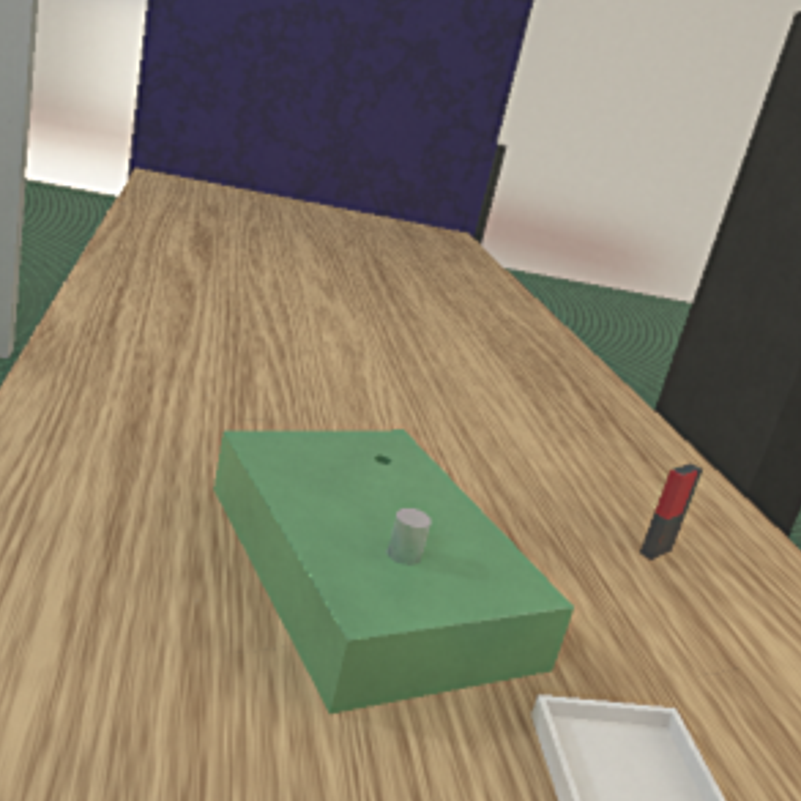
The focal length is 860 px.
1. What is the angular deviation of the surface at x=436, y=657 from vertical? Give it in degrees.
0
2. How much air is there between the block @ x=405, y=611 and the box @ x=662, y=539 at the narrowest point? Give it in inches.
5.6
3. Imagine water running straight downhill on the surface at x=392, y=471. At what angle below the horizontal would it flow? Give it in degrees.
3
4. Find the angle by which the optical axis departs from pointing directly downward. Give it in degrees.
68
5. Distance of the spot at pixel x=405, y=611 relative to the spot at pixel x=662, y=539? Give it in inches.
10.1
